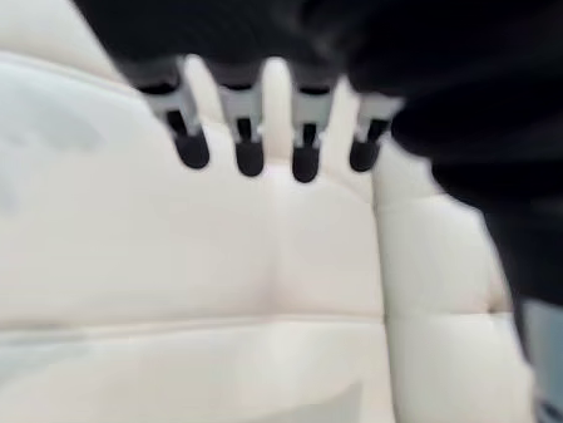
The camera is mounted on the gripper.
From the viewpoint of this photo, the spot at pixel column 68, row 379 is 9.3 inches away.
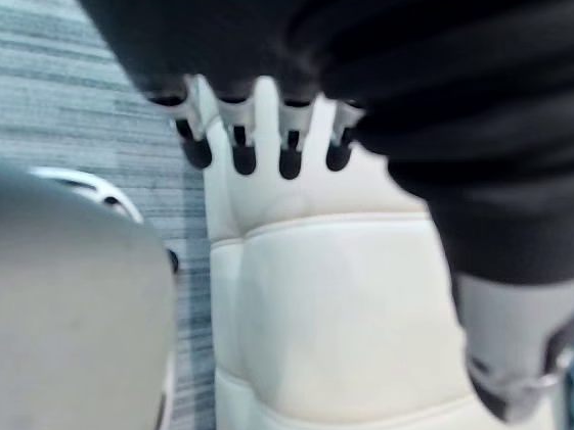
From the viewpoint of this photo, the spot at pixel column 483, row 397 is 4.3 inches away.
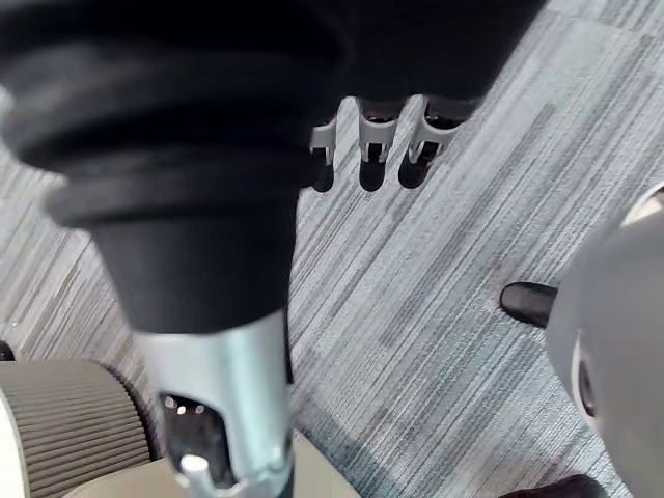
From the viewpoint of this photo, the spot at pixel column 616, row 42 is 20.6 inches away.
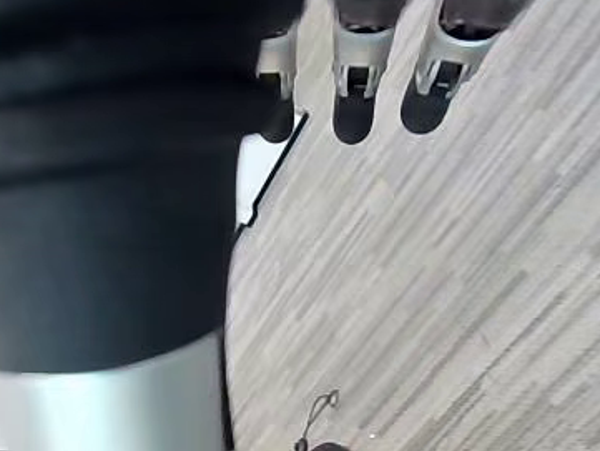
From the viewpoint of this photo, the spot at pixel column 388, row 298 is 53.5 inches away.
